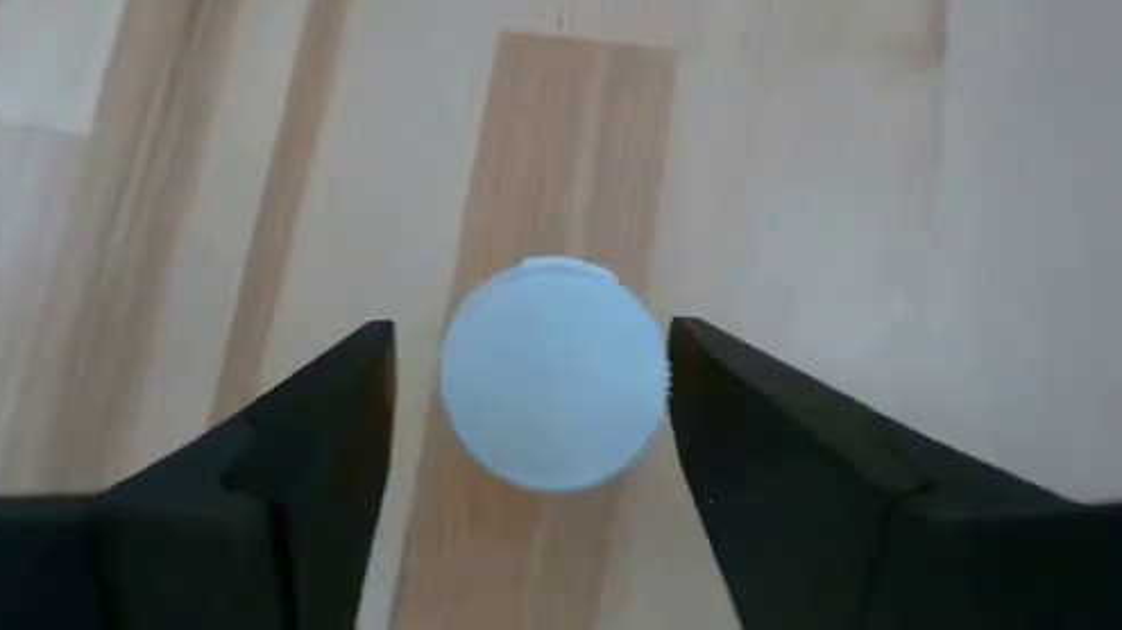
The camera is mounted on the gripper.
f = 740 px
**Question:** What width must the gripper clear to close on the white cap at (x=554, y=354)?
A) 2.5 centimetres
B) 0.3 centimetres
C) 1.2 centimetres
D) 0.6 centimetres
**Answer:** A

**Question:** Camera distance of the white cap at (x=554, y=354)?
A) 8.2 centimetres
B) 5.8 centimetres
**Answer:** A

